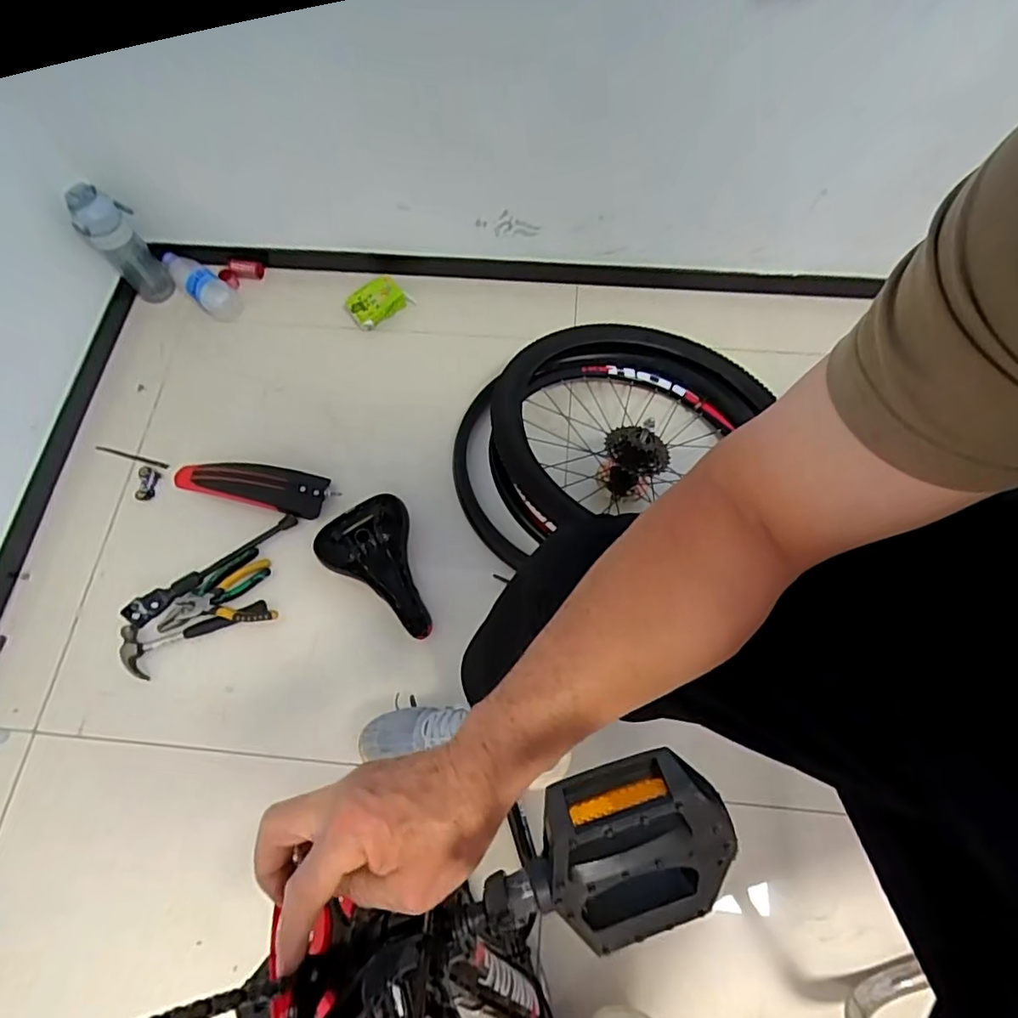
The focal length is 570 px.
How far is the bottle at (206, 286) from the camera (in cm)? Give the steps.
Opposite edges: (164, 253), (237, 316)
Physical span across the view ≈ 18.6 cm
Apparent span = √((237 - 164)² + (316 - 253)²) = 96 px
Depth = focal length · physical span / apparent span = 570 · 18.6 / 96 = 110.4 cm
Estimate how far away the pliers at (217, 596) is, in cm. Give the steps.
Opposite edges: (155, 627), (264, 602)
Physical span across the view ≈ 18.2 cm
Apparent span = √((264 - 155)² + (627 - 602)²) = 112 px
Depth = focal length · physical span / apparent span = 570 · 18.2 / 112 = 92.6 cm
